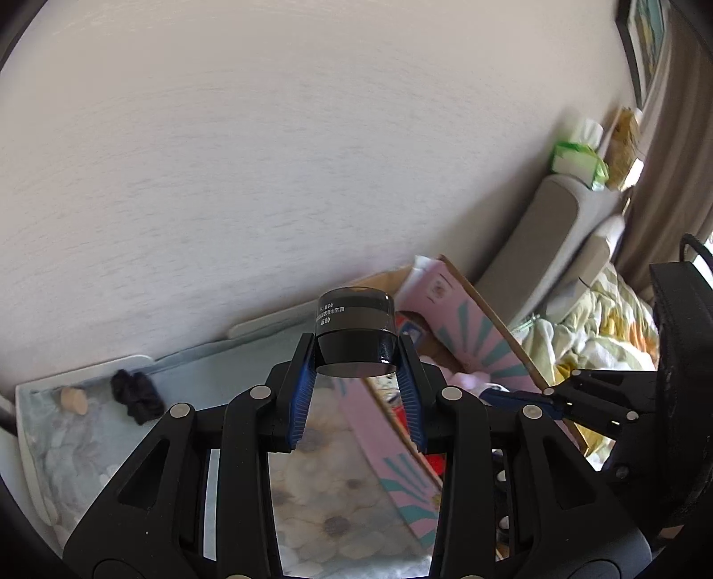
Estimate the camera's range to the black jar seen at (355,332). About 10.7 centimeters
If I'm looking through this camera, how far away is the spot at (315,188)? About 20.7 centimeters
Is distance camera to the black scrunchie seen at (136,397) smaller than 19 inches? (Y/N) Y
